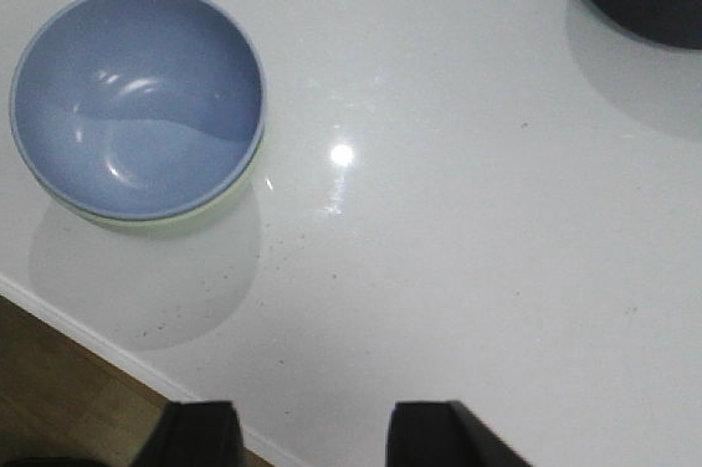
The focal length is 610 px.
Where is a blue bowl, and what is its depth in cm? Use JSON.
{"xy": [137, 107], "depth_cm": 38.1}
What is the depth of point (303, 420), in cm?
33.8
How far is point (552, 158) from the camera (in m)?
0.400
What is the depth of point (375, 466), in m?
0.330
